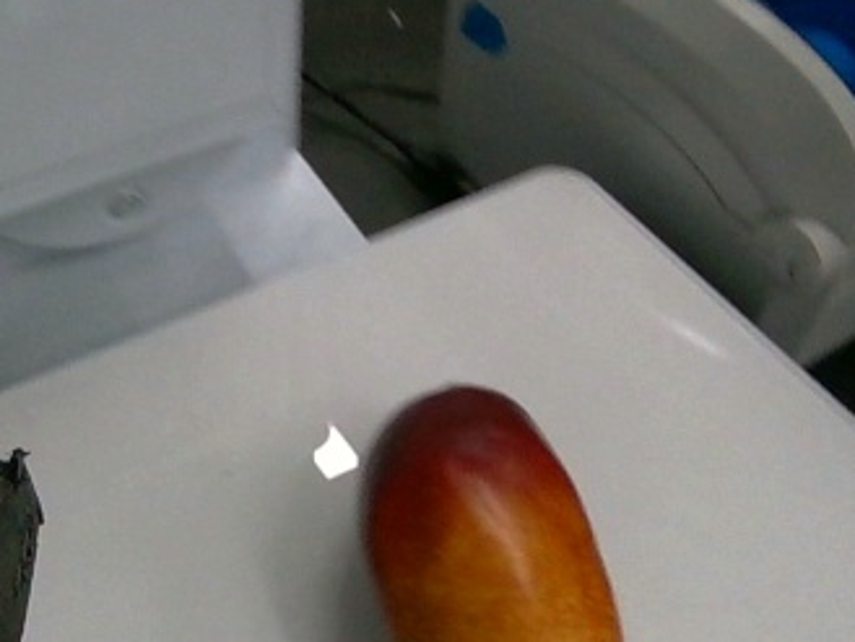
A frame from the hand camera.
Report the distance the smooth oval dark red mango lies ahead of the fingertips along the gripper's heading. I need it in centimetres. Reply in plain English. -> About 10.3 centimetres along the axis.
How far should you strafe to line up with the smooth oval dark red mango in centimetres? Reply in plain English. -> That's 2.2 centimetres to the right.
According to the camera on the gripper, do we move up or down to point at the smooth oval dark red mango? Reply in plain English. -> Looks like down.
